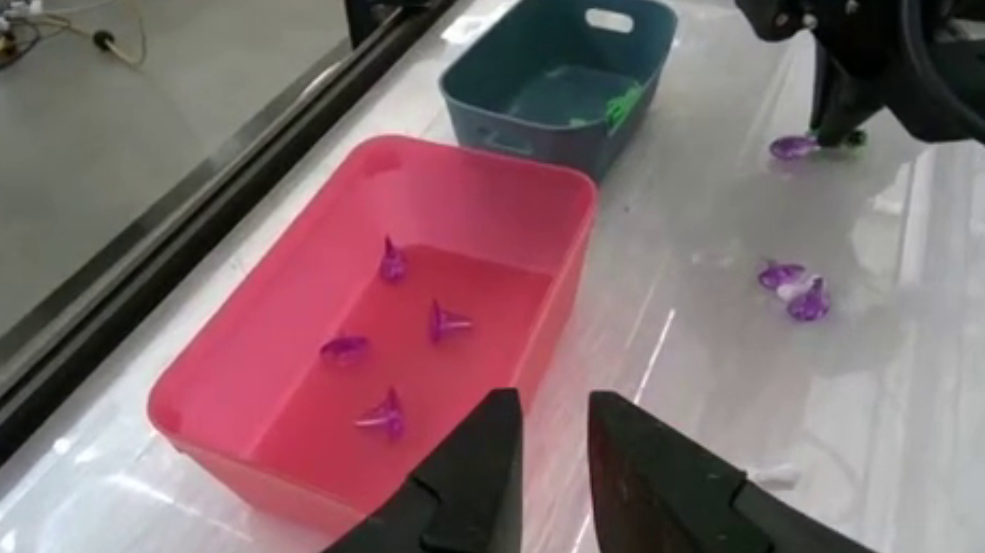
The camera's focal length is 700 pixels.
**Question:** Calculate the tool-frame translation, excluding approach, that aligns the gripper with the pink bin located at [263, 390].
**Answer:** 4.5 inches left / 3.5 inches down.

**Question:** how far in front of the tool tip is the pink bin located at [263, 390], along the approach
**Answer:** About 7.2 inches.

